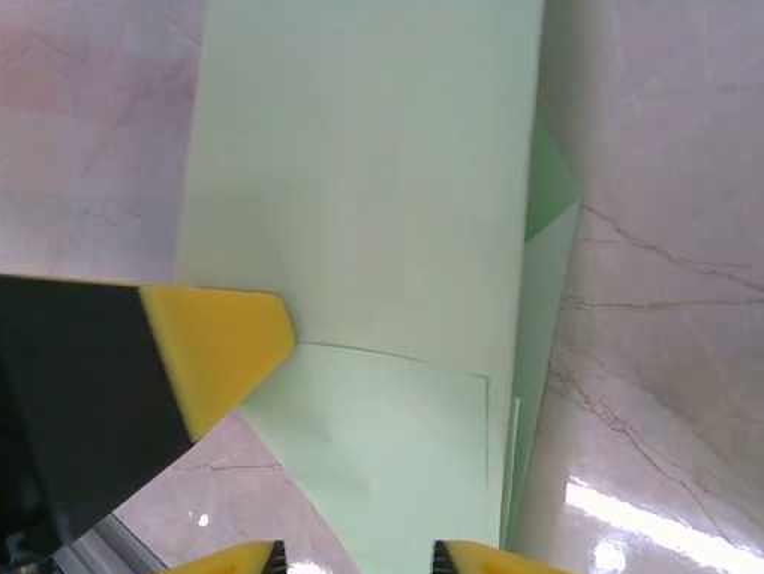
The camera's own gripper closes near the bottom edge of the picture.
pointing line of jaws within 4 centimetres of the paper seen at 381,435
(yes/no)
Yes
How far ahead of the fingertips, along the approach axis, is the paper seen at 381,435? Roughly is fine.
About 6 centimetres
